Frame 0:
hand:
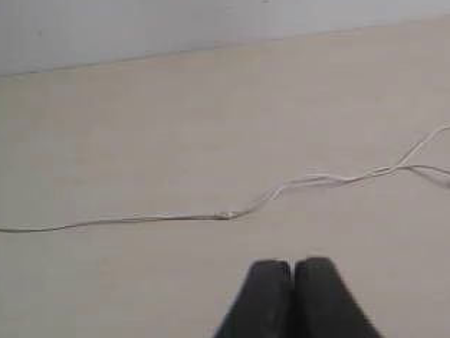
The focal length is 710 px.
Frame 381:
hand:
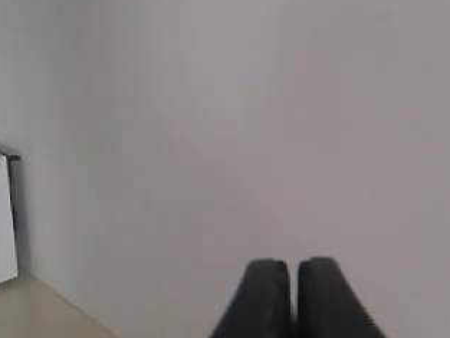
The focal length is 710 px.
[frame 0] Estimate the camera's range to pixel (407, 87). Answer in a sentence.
The camera's distance to pixel (407, 87) comes out to 0.582 m.
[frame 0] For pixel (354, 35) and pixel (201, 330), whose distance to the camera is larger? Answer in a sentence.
Looking at pixel (354, 35) and pixel (201, 330), the one further back is pixel (354, 35).
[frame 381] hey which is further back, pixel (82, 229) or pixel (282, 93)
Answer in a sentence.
As for pixel (82, 229) and pixel (282, 93), the farther away is pixel (82, 229).
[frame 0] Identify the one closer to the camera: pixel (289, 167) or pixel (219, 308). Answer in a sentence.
Measured from the camera, the closer of pixel (289, 167) and pixel (219, 308) is pixel (219, 308).
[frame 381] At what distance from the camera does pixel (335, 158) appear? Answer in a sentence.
The distance from the camera to pixel (335, 158) is 0.720 m.
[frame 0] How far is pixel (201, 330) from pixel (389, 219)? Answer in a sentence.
Pixel (201, 330) and pixel (389, 219) are 0.135 m apart.
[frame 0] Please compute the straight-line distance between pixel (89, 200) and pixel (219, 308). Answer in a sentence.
Between pixel (89, 200) and pixel (219, 308), the distance is 0.174 m.
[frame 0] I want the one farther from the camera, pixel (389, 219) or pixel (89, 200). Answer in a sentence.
Depth comparison of pixel (389, 219) and pixel (89, 200): the farther is pixel (89, 200).
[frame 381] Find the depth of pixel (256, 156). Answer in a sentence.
The distance from the camera to pixel (256, 156) is 0.811 m.
